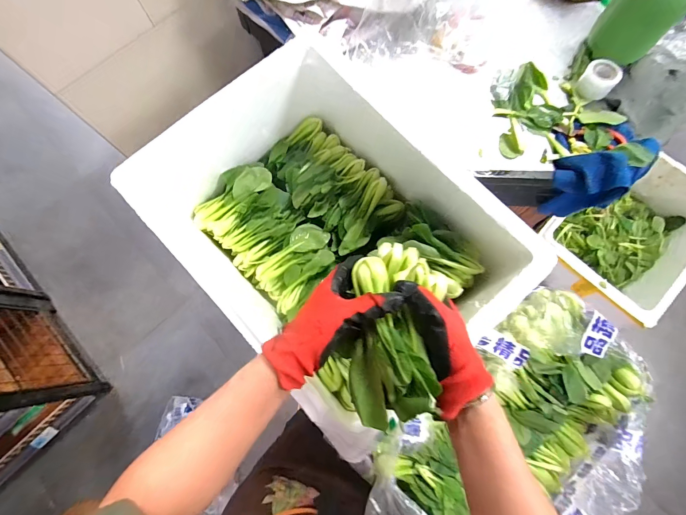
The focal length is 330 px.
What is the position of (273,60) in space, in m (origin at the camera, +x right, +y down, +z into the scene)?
(-0.128, -0.361, 0.600)

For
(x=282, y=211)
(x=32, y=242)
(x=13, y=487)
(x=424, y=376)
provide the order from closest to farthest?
(x=424, y=376), (x=282, y=211), (x=13, y=487), (x=32, y=242)

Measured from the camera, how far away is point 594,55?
0.751 meters

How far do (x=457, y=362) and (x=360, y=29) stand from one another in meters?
0.754

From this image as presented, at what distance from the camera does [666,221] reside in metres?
1.397

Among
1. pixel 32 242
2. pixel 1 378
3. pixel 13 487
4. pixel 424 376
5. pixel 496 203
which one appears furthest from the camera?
pixel 32 242

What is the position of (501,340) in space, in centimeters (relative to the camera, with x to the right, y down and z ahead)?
(28.1, 14.7, 58.0)

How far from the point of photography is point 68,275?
1.443 meters

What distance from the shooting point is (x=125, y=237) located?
1.515 meters

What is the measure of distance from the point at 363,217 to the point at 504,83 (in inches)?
17.43

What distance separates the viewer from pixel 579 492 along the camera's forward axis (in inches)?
21.69

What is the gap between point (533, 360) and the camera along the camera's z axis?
574 millimetres

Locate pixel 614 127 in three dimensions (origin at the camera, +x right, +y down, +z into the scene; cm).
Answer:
(57.9, -27.7, 70.1)

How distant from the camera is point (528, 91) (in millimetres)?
726

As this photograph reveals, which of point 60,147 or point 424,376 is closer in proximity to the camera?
point 424,376

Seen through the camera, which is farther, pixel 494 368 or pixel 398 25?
pixel 398 25

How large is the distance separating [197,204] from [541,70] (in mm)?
849

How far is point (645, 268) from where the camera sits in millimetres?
1283

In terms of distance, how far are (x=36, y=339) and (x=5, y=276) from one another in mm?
338

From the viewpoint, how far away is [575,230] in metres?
1.372

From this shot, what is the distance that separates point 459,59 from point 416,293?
659 mm

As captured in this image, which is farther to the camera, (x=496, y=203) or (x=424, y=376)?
(x=496, y=203)

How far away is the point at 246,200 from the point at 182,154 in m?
0.141
